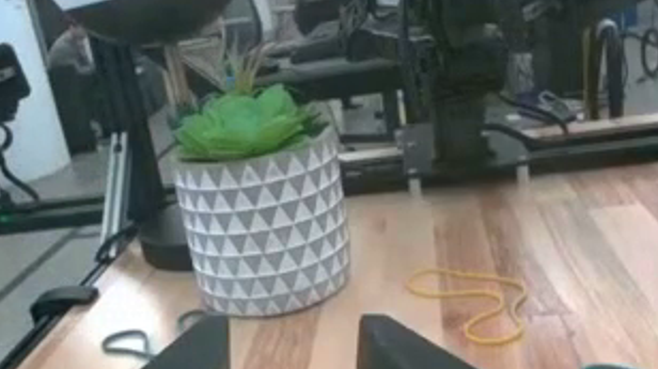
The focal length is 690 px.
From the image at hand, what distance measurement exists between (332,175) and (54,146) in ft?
12.087

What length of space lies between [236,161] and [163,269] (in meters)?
0.204

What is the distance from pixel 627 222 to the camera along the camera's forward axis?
608 mm

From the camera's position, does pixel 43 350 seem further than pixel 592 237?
No

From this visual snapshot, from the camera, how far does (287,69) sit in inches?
49.59

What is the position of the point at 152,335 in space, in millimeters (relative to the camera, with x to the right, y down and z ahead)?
(-139, 119, 526)

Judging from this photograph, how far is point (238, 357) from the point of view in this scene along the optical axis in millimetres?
482

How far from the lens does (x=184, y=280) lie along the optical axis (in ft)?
2.041

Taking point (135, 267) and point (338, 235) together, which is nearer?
point (338, 235)

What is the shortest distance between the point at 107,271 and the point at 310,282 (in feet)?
0.804

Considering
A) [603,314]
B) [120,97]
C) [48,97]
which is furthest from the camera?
[48,97]

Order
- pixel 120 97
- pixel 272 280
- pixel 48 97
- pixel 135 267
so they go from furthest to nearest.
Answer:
pixel 48 97
pixel 120 97
pixel 135 267
pixel 272 280

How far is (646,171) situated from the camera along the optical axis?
2.340ft

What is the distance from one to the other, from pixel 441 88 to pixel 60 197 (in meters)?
0.512

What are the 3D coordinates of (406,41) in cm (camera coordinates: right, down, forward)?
(7.4, -14.1, 71.5)

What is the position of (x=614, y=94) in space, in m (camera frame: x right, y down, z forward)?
(0.667, -0.210, 1.775)

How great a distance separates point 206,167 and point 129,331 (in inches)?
6.04

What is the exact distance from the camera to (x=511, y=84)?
2.533ft

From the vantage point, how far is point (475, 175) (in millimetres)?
753

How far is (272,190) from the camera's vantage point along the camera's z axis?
50.3 centimetres

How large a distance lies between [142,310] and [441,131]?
14.35 inches

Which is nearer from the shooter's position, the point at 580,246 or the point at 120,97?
the point at 580,246

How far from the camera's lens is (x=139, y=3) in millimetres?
562
